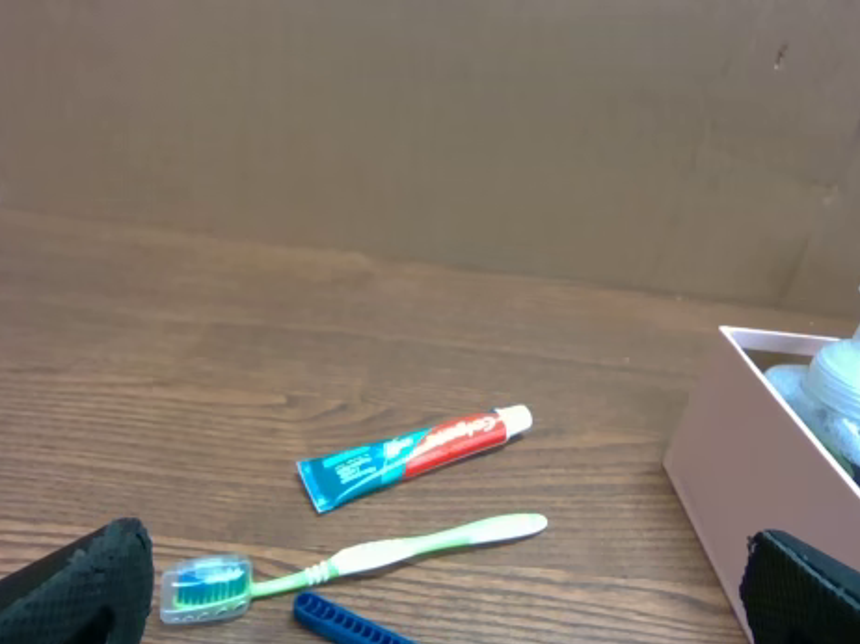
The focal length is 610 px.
Q1. Nudge the soap pump bottle at <849, 393> a little leftward in the picture: are the toothpaste tube and the soap pump bottle at <849, 393> then closer together or further apart?
A1. closer together

Q2. Would the toothpaste tube have to move rightward in the image to sit directly above or below the soap pump bottle at <849, 393>?
A2. yes

